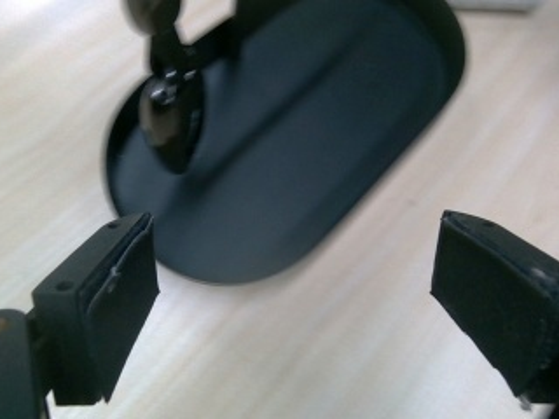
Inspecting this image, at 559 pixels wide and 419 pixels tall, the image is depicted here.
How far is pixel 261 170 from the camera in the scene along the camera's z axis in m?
0.264

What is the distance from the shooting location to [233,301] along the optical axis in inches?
9.37

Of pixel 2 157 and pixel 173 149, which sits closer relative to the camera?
pixel 173 149

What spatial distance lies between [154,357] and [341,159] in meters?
0.181

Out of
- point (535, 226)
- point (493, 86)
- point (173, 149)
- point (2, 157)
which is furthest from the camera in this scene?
point (493, 86)

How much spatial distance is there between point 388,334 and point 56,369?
22.3 cm

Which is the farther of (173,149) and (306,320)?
(306,320)

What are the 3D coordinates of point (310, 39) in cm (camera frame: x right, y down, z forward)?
(2.4, -13.4, 30.0)

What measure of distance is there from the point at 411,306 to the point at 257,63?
20.6cm

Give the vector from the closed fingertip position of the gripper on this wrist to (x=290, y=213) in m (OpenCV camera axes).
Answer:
(0.004, -0.005, 0.147)

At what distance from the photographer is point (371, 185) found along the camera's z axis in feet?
0.909

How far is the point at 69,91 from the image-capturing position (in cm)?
25.7

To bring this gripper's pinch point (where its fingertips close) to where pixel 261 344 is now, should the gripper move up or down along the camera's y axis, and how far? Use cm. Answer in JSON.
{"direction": "down", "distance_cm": 7.6}

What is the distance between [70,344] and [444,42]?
34.2 cm

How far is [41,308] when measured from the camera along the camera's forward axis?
2.42 inches

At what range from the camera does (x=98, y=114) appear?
0.841ft

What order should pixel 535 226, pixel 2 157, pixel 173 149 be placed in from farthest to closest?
pixel 535 226, pixel 2 157, pixel 173 149

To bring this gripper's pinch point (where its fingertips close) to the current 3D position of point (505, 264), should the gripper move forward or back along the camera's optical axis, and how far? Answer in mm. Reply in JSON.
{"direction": "back", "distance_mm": 39}

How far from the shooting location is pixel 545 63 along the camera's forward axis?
1.122 ft

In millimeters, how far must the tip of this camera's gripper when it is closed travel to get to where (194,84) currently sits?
133

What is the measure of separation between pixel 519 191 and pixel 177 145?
258 mm

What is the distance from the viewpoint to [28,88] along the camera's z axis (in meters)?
0.252

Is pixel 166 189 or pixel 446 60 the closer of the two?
pixel 166 189

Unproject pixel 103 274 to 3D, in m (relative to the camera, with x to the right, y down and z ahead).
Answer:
(-0.033, 0.012, 0.069)

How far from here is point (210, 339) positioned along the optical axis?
0.230 m

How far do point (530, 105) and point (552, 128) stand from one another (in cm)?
2.6

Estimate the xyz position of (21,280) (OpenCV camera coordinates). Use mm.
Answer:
(-155, 43, 219)
